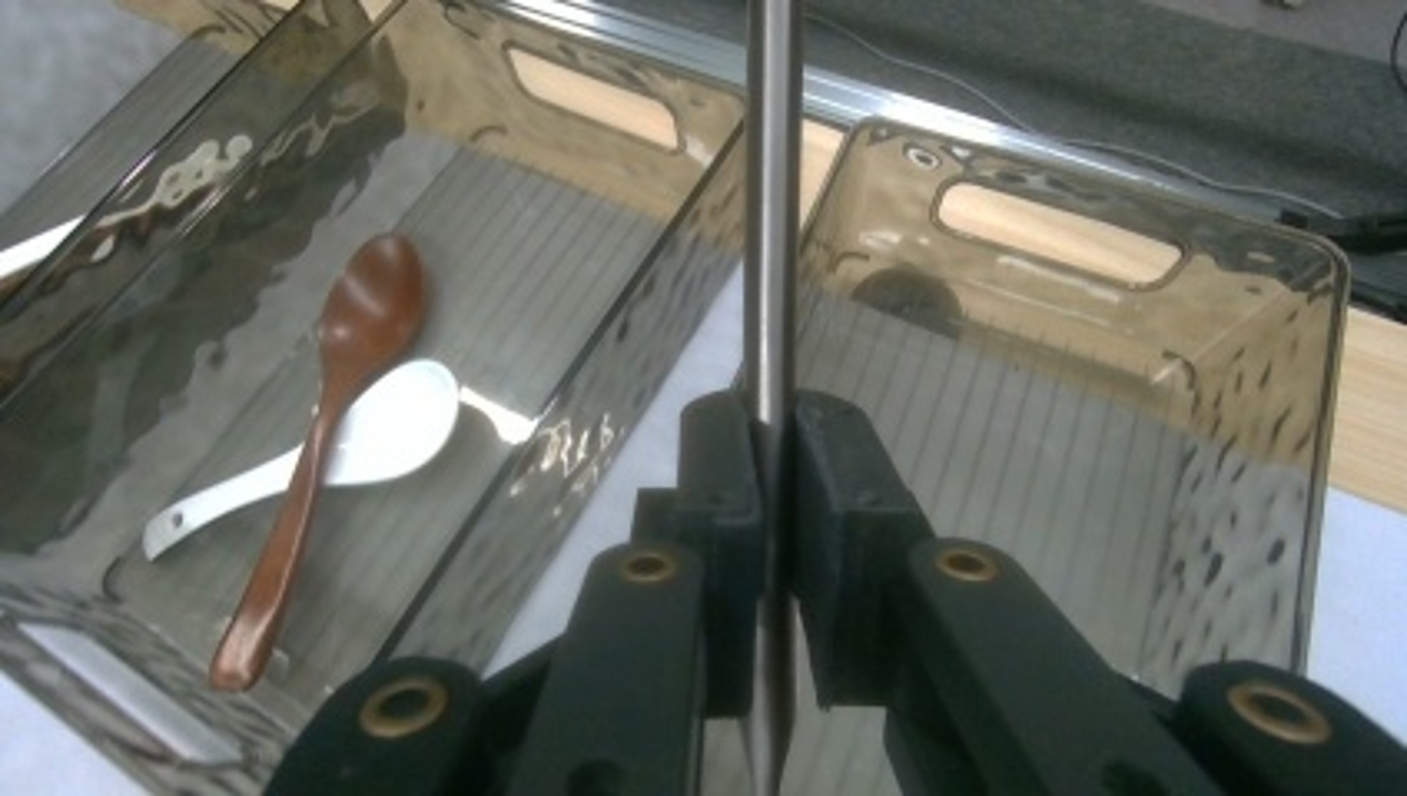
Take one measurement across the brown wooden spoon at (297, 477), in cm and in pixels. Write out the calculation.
Actual size ≈ 17.5 cm
Opposite edges: (210, 670), (407, 238)
Size in the image = sqrt((407 - 210)^2 + (670 - 238)^2) = 475 px
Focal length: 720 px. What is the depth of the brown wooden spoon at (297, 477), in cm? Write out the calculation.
Depth = focal length * actual size / size in the image = 720 * 17.5 / 475 = 26.5 cm
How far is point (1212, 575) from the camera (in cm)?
21.7
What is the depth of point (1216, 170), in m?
1.058
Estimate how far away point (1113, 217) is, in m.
0.236
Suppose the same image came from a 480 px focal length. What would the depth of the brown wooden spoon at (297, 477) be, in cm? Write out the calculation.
Depth = focal length * actual size / size in the image = 480 * 17.5 / 475 = 17.7 cm
